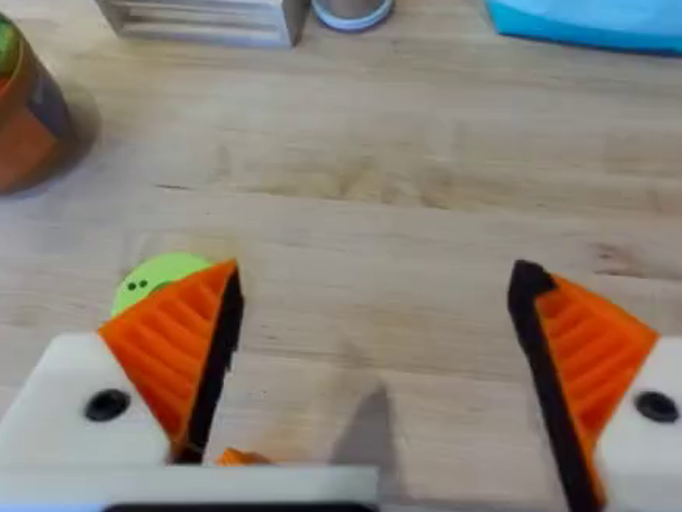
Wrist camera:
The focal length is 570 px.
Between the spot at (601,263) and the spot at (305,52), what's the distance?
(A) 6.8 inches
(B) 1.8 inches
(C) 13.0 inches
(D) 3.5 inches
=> (C) 13.0 inches
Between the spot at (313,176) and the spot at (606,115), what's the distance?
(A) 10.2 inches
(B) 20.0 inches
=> (A) 10.2 inches
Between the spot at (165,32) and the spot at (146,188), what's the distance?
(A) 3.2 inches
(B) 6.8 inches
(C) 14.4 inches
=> (B) 6.8 inches
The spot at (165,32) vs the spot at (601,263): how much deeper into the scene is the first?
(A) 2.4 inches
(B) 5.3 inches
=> (B) 5.3 inches
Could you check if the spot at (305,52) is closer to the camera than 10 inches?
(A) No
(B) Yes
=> (A) No
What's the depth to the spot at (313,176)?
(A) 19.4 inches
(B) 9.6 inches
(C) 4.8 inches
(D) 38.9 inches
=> (A) 19.4 inches
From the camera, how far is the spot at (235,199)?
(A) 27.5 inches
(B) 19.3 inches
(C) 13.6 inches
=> (B) 19.3 inches
